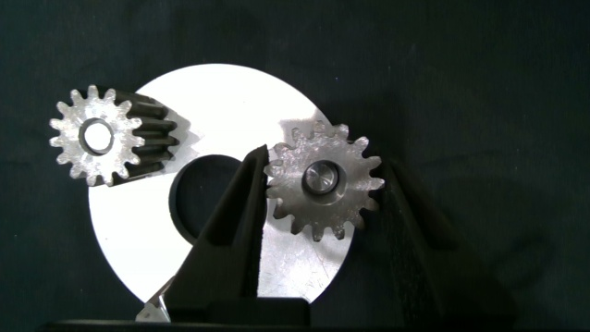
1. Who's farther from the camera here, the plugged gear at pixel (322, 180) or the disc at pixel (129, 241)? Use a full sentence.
Between the plugged gear at pixel (322, 180) and the disc at pixel (129, 241), the object deeper in the scene is the disc.
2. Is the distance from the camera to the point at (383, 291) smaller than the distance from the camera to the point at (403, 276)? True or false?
false
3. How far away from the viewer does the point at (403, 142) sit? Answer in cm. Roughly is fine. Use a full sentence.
The point at (403, 142) sits 15 cm from the camera.
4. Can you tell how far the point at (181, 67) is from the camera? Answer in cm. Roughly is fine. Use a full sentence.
Along the camera's viewing axis, the point at (181, 67) is 15 cm out.
